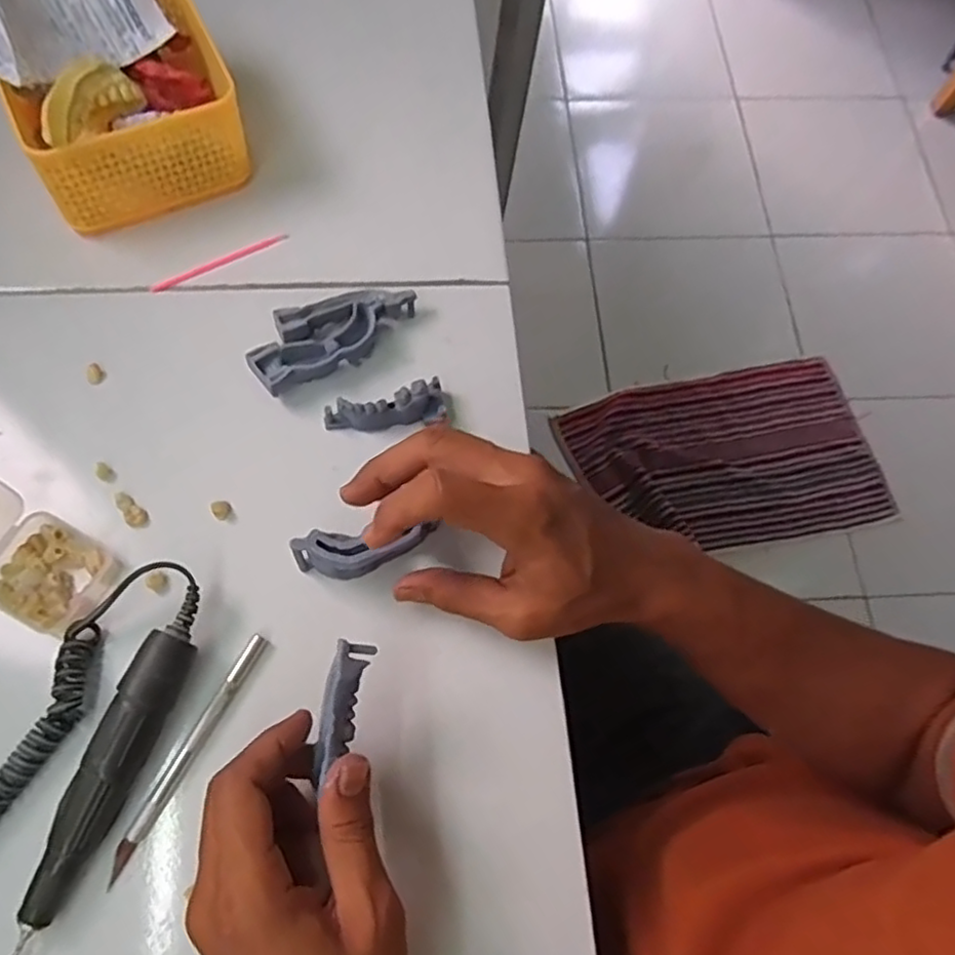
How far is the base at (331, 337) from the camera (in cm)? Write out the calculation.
Edges: (246, 364), (416, 296)
Physical size: about 11.3 cm
Apparent size = sqrt((416 - 246)^2 + (364 - 296)^2) = 183 px
Focal length: about 680 px
Distance = focal length * physical size / apparent size = 680 * 11.3 / 183 = 42.0 cm
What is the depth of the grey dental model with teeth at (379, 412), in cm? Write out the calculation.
Edges: (324, 416), (447, 398)
Physical size: about 7.5 cm
Apparent size = sqrt((447 - 324)^2 + (416 - 398)^2) = 124 px
Distance = focal length * physical size / apparent size = 680 * 7.5 / 124 = 41.1 cm
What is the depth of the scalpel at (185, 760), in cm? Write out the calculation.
Edges: (261, 634), (110, 874)
Physical size: about 14.4 cm
Apparent size = sqrt((261 - 110)^2 + (874 - 634)^2) = 284 px
Distance = focal length * physical size / apparent size = 680 * 14.4 / 284 = 34.5 cm
